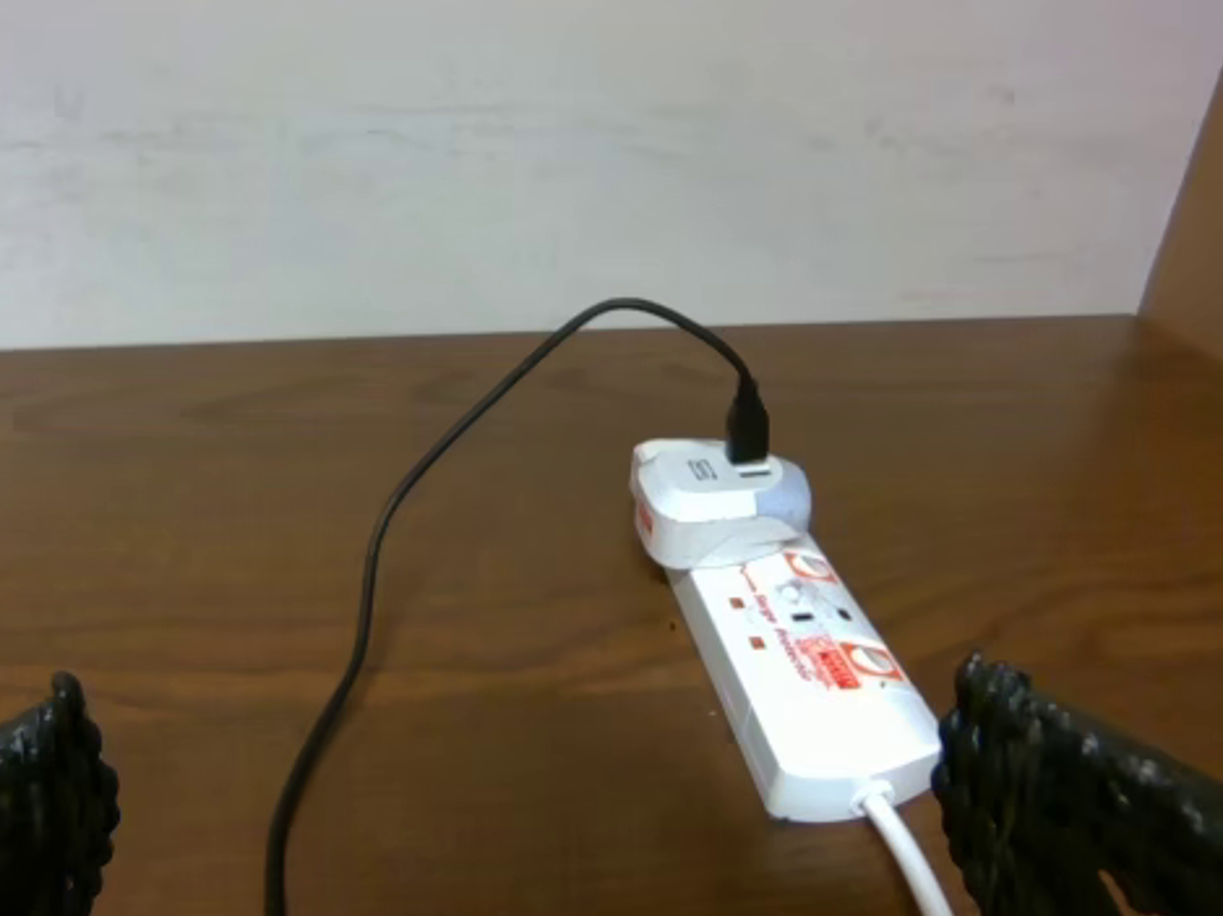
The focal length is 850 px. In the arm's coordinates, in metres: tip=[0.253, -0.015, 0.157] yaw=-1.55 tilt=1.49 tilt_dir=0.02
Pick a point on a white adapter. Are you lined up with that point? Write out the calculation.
White adapter: pixel (710, 494)
Going straight down, the gripper lands: below the image
Error right in the image ≈ 0.081 m
Error up in the image ≈ 0.227 m
Image right, in the arm's axes = (cos(yaw), sin(yaw)) = (cos(-1.55), sin(-1.55)) = (0.021, -1.000)
Image up, in the arm's axes = (-sin(yaw), cos(yaw)) = (1.000, 0.021)
Move = error right × image right + error up × image up = 0.081 × (0.021, -1.000) + 0.227 × (1.000, 0.021) = (0.229, -0.076) m
New position = tip + move = (0.253, -0.015) + (0.229, -0.076) = (0.482, -0.091) m
Length of the move = √(0.229² + (-0.076)²) = 0.241 m
Lined up (within 0.02 m)? 0.241 ≥ 0.02, so no
